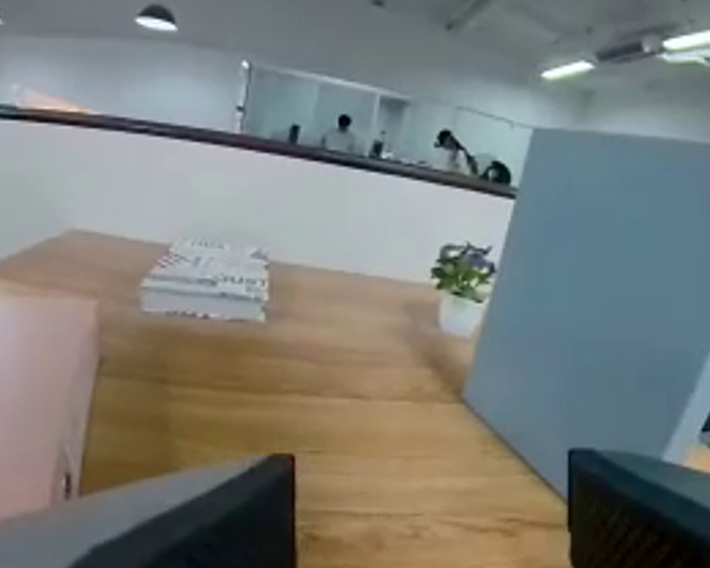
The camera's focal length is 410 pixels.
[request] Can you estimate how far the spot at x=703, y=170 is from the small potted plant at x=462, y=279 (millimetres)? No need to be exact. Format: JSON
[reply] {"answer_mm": 407}
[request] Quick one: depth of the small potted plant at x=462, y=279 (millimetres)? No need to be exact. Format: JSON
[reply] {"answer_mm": 607}
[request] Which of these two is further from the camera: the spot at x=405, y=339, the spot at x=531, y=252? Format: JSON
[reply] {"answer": "spot at x=405, y=339"}
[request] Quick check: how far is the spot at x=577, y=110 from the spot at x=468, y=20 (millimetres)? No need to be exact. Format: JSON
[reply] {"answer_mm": 2488}
